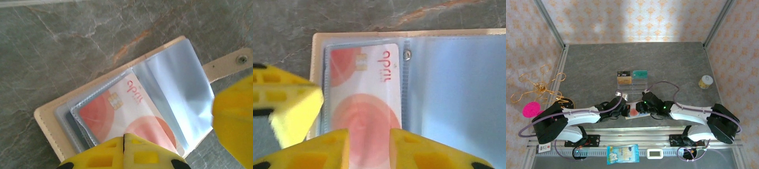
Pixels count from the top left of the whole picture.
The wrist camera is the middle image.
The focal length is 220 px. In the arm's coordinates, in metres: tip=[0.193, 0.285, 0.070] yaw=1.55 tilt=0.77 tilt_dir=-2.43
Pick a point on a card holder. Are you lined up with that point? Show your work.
Card holder: pixel (317, 52)
Spot straight below the gripper: (412, 120)
Error right in the picture ~ -0.081 m
Error up in the picture ~ 0.046 m
Picture right, in the arm's axes = (cos(yaw), sin(yaw)) = (cos(1.55), sin(1.55)) = (0.021, 1.000)
Picture up, in the arm's axes = (-sin(yaw), cos(yaw)) = (-1.000, 0.021)
Move = error right * picture right + error up * picture up = -0.081 * (0.021, 1.000) + 0.046 * (-1.000, 0.021) = (-0.048, -0.080) m
Target = tip + move = (0.193, 0.285) + (-0.048, -0.080) = (0.145, 0.205) m
Distance to move = sqrt((-0.048)**2 + (-0.080)**2) = 0.093 m
Lined up (within 0.02 m)? 0.093 >= 0.02, so no
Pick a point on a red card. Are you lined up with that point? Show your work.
Red card: pixel (364, 93)
Spot straight below the gripper: (412, 120)
Error right in the picture ~ -0.031 m
Error up in the picture ~ 0.015 m
Picture right, in the arm's axes = (cos(yaw), sin(yaw)) = (cos(1.55), sin(1.55)) = (0.021, 1.000)
Picture up, in the arm's axes = (-sin(yaw), cos(yaw)) = (-1.000, 0.021)
Move = error right * picture right + error up * picture up = -0.031 * (0.021, 1.000) + 0.015 * (-1.000, 0.021) = (-0.016, -0.031) m
Target = tip + move = (0.193, 0.285) + (-0.016, -0.031) = (0.177, 0.254) m
Distance to move = sqrt((-0.016)**2 + (-0.031)**2) = 0.035 m
Lined up (within 0.02 m)? 0.035 >= 0.02, so no
